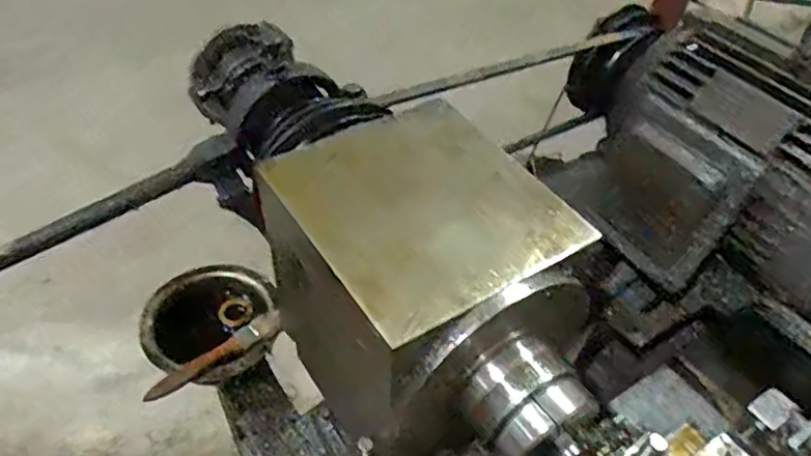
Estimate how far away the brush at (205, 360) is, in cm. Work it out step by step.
Edges: (144, 395), (280, 320)
True size across the view ≈ 14.4 cm
Apparent size = √((280 - 144)² + (395 - 320)²) = 155 px
Focal length ≈ 640 px
Depth = focal length × true size / apparent size = 640 × 14.4 / 155 = 59.5 cm
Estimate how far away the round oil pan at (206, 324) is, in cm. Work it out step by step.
Edges: (139, 338), (274, 338)
True size across the view ≈ 13.6 cm
Apparent size = 274 - 139 = 135 px
Depth = focal length × true size / apparent size = 640 × 13.6 / 135 = 64.5 cm
